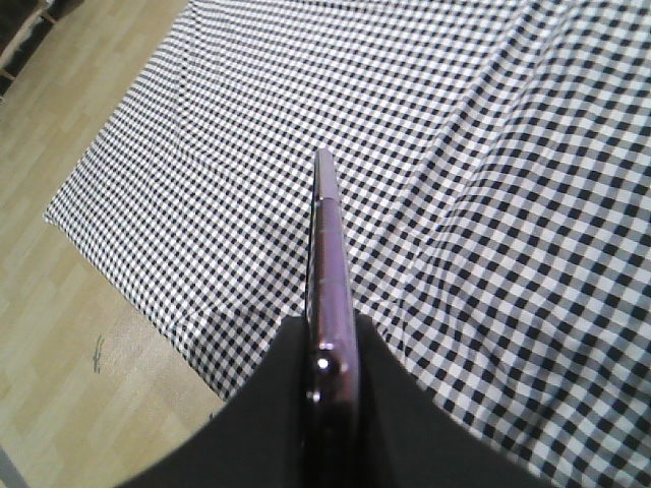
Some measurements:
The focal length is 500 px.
distance from the spot at (249,446) to the floor at (71,336): 2005 millimeters
the spot at (380,45) range from camera: 823 millimeters
the floor at (71,336) depth (from camera): 1815 millimeters
